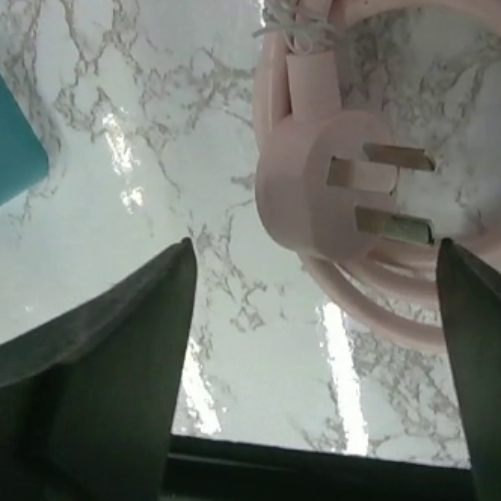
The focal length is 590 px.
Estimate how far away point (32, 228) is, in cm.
20.6
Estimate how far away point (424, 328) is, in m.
0.17
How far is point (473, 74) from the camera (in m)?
0.14
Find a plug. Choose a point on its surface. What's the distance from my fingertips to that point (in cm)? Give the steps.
Where the fingertips would meet: pixel (315, 255), depth ≈ 14.9 cm
Plug: pixel (331, 160), depth ≈ 13.0 cm
Forward = object depth − fingertip depth = 13.0 − 14.9 = -1.9 cm
Right of the fingertips ≈ 0.4 cm
Down from the fingertips ≈ -2.4 cm
Distance = √(forward² + right² + down²) = √((-1.9)² + 0.4² + (-2.4)²) = 3.1 cm
